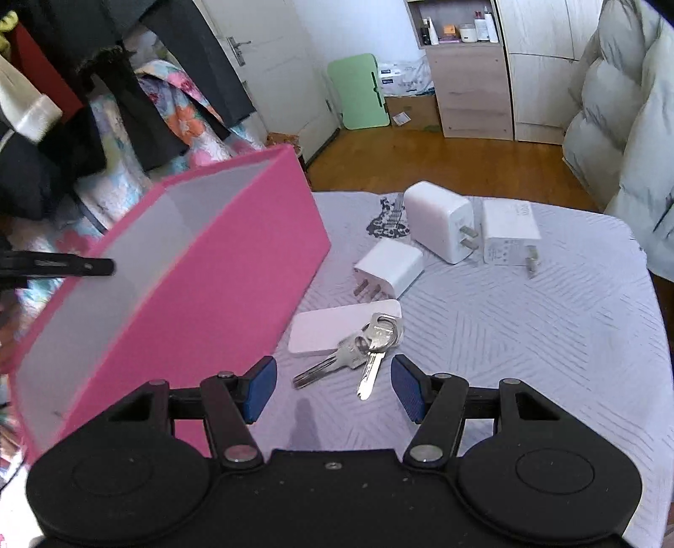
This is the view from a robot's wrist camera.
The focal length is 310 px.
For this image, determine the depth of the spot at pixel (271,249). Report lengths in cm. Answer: 22cm
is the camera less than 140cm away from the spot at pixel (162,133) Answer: yep
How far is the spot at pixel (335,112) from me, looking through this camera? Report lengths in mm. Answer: 2194mm
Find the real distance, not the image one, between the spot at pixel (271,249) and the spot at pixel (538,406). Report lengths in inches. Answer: 8in
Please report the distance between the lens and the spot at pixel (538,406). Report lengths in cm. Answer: 7cm
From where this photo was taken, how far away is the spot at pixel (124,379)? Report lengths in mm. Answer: 124mm
